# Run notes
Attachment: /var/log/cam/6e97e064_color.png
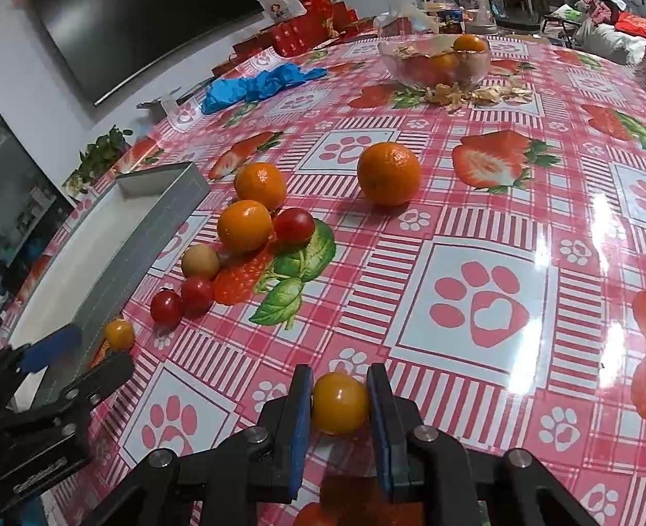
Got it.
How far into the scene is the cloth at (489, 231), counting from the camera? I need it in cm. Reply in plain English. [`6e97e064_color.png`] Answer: 15.5 cm.
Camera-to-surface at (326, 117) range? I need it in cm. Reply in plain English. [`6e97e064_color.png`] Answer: Estimated at 31.1 cm.
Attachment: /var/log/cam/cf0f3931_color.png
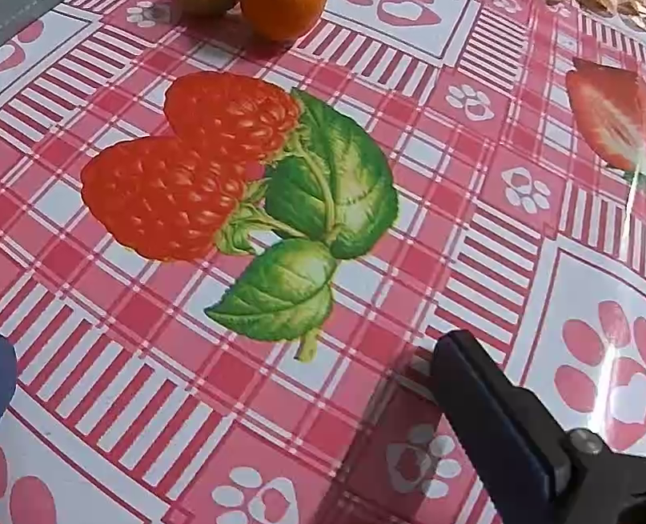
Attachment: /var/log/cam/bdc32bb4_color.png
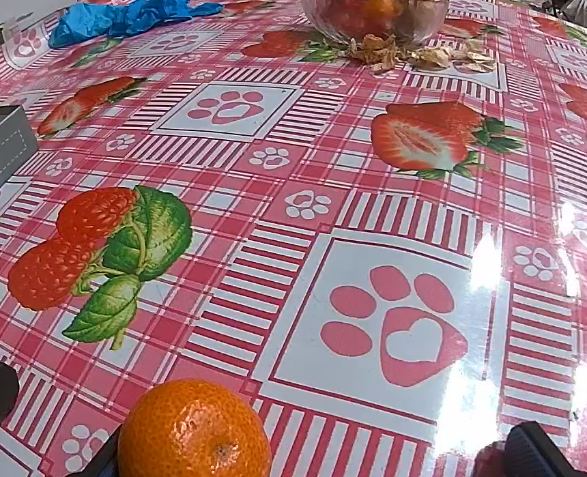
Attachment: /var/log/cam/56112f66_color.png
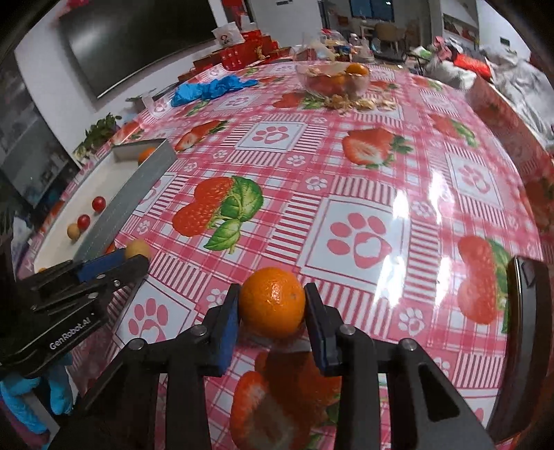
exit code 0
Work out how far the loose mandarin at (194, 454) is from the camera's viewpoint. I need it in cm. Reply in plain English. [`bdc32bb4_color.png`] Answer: Depth: 7.8 cm.
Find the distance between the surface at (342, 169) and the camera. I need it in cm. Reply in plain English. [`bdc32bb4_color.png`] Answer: I'd estimate 19.2 cm.
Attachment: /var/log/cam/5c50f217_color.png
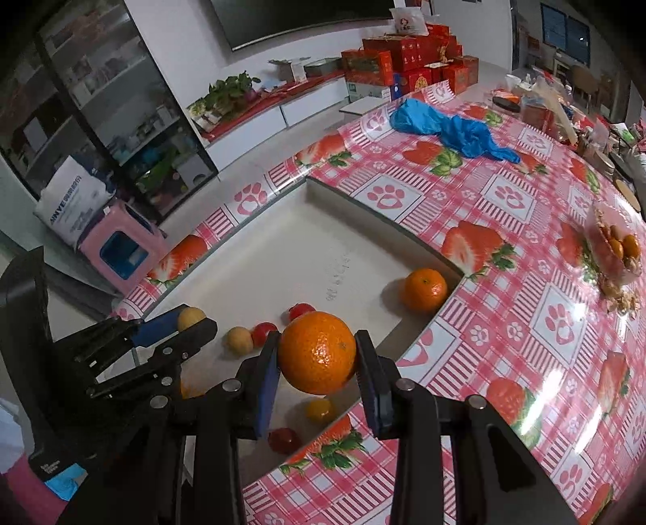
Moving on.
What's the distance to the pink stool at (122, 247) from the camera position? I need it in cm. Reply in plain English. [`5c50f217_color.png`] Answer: 87.7 cm or so.
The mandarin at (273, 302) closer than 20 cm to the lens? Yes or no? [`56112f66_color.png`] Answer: Yes.
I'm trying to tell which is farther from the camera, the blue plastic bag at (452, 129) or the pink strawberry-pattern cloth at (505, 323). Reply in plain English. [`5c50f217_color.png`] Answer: The blue plastic bag is further.
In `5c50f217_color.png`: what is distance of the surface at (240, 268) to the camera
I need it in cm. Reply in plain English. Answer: About 27.3 cm from the camera.
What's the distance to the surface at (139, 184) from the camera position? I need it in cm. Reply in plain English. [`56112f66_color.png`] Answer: Estimated at 22.1 cm.
